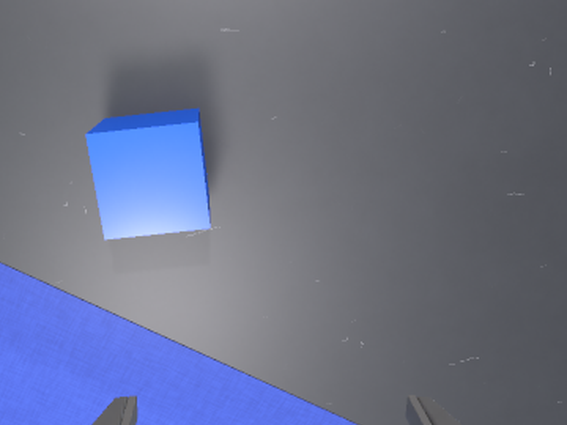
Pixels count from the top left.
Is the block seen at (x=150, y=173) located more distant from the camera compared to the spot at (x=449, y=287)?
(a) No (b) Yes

a

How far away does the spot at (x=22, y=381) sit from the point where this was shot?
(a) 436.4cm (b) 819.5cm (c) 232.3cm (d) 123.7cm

d

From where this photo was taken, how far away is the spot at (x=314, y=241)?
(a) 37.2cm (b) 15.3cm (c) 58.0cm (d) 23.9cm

a

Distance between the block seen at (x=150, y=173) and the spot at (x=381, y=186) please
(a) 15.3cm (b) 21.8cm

a

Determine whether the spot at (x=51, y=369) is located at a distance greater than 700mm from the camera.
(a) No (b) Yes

b

